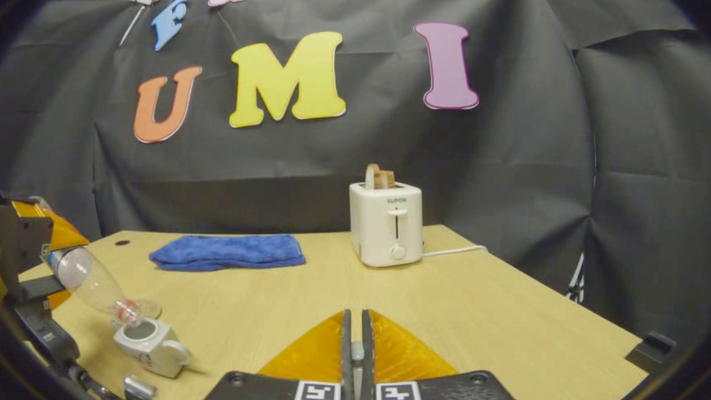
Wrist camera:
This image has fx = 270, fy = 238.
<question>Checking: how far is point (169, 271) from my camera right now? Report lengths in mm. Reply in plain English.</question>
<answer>Point (169, 271) appears at a camera distance of 442 mm.</answer>
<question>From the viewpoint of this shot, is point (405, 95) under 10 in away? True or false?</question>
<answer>false</answer>
